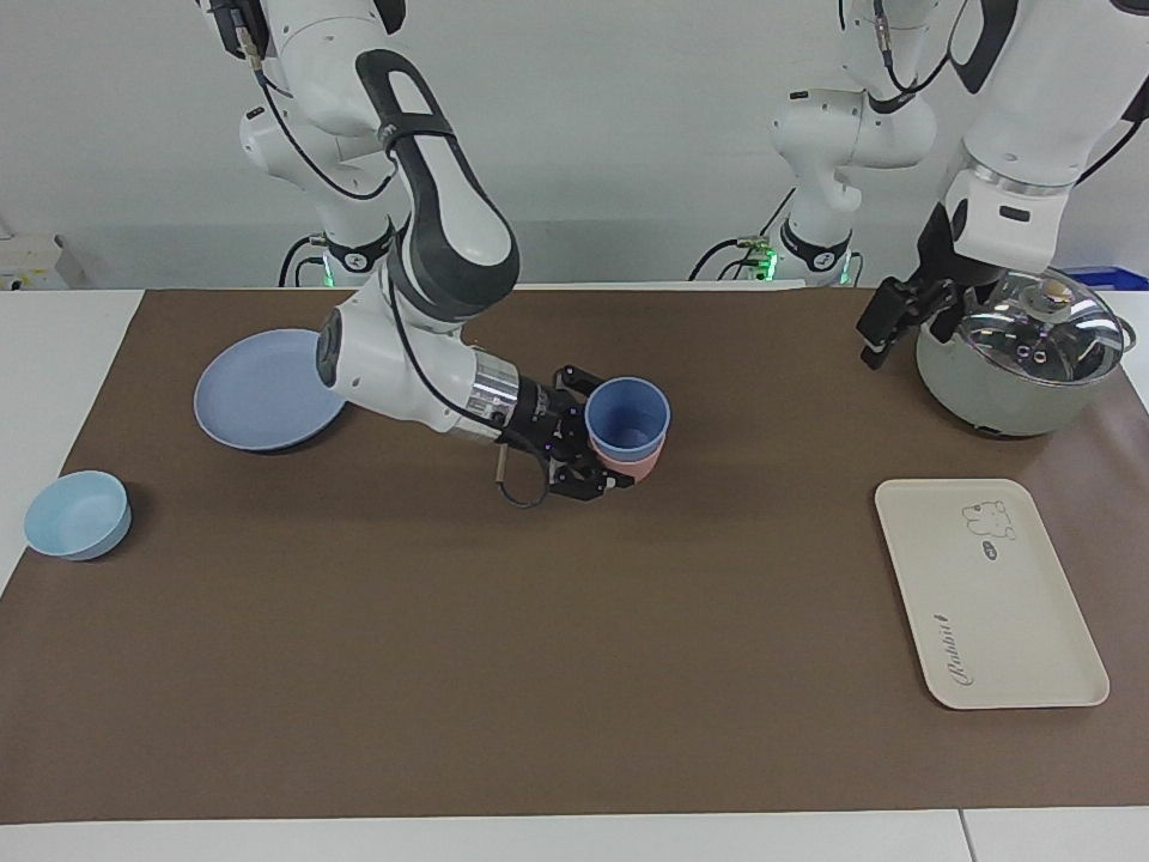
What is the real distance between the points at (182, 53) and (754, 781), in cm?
169.0
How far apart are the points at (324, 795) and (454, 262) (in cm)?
58.6
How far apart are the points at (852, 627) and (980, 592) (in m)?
0.18
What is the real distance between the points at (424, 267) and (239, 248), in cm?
154.9
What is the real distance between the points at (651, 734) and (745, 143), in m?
1.40
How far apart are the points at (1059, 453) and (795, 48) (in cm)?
100.3
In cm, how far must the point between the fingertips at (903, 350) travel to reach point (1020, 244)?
20.6
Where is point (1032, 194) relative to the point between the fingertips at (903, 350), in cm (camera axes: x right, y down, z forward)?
1.5, -9.2, -18.7
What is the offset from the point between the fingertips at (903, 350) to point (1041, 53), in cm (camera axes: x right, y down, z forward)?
-1.2, -16.6, -24.2
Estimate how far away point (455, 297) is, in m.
0.63
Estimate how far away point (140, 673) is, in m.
0.86
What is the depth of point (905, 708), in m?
0.85
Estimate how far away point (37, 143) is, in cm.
165.8
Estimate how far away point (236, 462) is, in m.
1.03
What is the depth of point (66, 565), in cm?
93.2
